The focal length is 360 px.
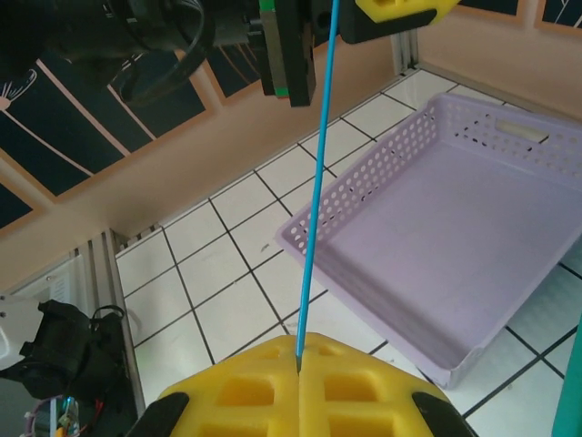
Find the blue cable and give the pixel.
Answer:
(317, 183)

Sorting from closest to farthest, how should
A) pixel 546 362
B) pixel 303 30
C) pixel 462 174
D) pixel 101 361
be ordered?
pixel 303 30
pixel 546 362
pixel 101 361
pixel 462 174

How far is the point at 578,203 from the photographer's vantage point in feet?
1.427

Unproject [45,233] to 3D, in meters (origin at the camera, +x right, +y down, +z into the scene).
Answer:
(-0.450, 0.021, 0.654)

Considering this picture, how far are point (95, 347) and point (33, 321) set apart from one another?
9.2 centimetres

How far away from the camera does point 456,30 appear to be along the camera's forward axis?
25.50 inches

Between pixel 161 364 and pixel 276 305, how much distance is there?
17.3 centimetres

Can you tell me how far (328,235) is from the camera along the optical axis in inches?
20.18

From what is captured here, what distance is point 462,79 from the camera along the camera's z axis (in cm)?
66.9

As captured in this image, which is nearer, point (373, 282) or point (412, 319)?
point (412, 319)

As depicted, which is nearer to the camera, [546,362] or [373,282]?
[546,362]

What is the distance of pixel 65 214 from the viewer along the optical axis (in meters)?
0.652

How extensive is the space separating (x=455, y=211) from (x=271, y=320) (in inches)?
11.25

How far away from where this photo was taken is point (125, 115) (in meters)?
0.603

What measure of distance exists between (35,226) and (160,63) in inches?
14.40

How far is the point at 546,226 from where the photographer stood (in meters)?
0.430

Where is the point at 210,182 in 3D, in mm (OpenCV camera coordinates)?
(-161, -80, 723)

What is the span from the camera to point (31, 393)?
0.393 metres
